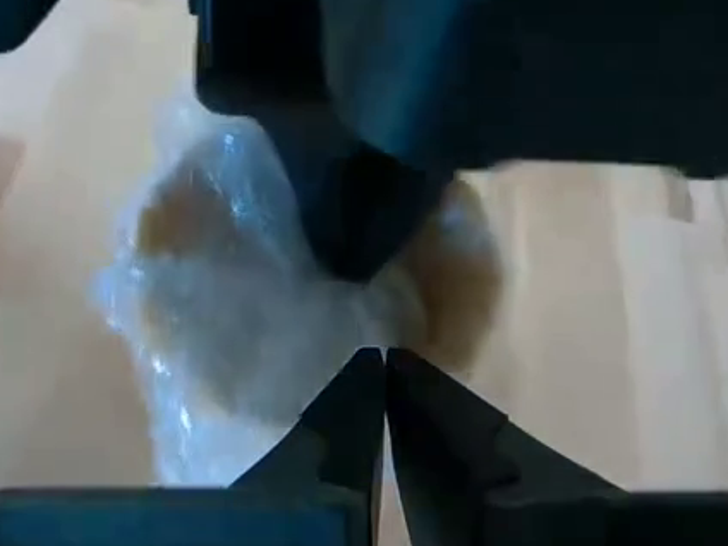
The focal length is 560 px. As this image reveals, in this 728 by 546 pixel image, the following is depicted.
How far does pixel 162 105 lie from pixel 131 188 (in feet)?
0.16

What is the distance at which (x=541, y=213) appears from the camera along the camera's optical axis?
0.29m

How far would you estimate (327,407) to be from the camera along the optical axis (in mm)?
77

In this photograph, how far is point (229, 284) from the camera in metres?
0.13

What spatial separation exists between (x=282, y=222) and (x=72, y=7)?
23.5cm

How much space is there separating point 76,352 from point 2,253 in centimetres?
5.5

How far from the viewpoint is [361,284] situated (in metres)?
0.14

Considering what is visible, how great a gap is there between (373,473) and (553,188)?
0.26 meters

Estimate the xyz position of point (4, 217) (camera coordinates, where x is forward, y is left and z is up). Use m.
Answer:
(0.225, 0.152, 0.024)

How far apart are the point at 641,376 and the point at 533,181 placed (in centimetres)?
10.9

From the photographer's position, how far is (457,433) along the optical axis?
2.79 inches

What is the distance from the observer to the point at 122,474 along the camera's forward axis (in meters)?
0.19

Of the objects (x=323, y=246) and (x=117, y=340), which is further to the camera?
(x=117, y=340)

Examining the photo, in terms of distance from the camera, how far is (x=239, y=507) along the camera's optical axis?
0.03 metres

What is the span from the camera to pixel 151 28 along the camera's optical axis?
0.29 m

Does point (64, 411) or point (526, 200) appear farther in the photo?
point (526, 200)

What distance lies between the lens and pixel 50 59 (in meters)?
0.27

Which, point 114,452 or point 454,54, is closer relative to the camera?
point 454,54

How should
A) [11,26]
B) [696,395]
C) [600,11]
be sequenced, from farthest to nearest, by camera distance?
[696,395]
[11,26]
[600,11]

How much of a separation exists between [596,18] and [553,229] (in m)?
0.25

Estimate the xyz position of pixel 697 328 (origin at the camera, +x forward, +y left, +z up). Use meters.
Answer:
(0.275, -0.161, -0.027)

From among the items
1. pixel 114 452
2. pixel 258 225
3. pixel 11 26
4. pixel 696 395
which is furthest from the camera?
pixel 696 395

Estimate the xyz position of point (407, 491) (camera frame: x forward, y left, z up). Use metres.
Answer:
(0.089, -0.007, -0.035)
